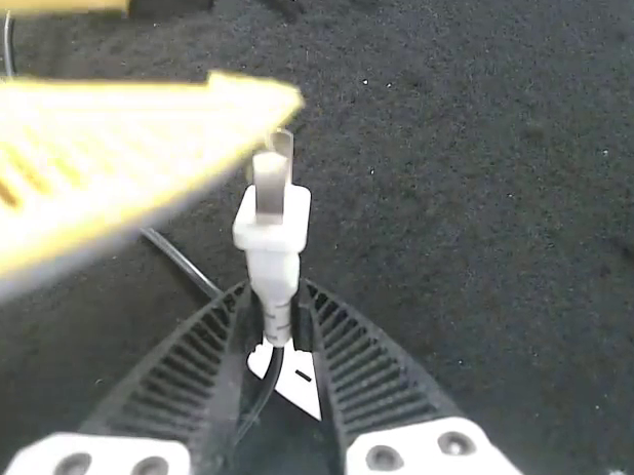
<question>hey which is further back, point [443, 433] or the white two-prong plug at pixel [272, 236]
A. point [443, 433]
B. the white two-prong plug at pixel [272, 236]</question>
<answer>B</answer>
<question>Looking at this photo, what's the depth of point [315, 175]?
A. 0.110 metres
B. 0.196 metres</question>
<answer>B</answer>
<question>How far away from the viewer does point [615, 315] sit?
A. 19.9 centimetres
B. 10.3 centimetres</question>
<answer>A</answer>
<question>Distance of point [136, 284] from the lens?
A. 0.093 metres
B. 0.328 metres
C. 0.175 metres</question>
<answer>C</answer>
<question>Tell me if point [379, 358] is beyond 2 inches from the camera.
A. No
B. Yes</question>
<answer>B</answer>
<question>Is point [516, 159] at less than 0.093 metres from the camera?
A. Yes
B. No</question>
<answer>B</answer>
